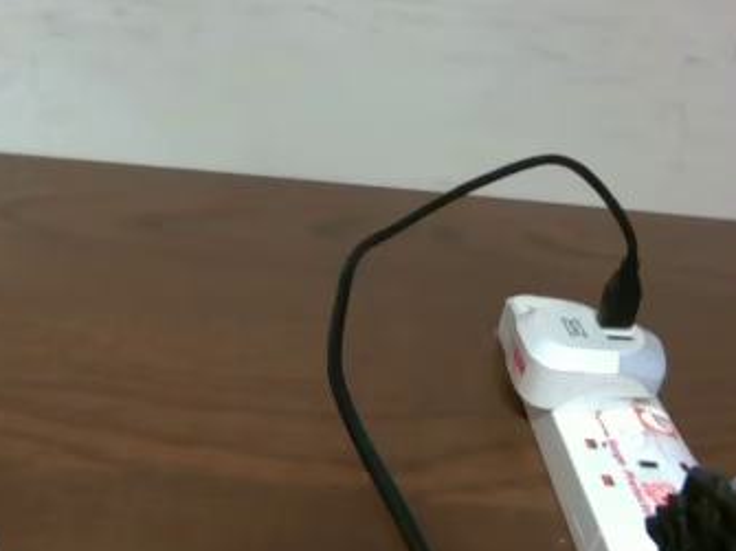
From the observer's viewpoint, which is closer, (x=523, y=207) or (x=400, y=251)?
(x=400, y=251)

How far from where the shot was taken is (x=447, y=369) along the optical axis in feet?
1.33

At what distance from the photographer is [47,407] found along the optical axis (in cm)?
33.3

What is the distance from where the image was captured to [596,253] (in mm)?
558

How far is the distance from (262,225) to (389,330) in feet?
0.49

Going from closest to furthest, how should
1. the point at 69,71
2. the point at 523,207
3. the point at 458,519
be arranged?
the point at 458,519, the point at 69,71, the point at 523,207

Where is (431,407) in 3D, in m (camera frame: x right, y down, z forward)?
(0.032, 0.069, 0.376)

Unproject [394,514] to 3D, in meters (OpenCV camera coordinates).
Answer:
(0.011, 0.104, 0.309)

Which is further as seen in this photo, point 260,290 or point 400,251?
point 400,251

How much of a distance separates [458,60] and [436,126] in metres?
0.05

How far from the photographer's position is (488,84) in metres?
0.57

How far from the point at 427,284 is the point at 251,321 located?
0.424 ft

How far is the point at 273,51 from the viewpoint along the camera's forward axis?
552 millimetres

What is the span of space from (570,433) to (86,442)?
8.79 inches

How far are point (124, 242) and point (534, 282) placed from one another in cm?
28.5

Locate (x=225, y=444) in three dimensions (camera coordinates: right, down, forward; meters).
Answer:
(-0.068, 0.080, 0.331)

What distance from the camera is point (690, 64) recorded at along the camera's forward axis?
573mm

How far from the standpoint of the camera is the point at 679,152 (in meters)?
0.61

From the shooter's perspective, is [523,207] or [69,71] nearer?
[69,71]

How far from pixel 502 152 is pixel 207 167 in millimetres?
246

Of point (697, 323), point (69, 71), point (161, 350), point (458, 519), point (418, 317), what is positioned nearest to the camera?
point (458, 519)

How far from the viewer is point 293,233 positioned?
0.52 metres

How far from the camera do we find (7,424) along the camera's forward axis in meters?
0.32
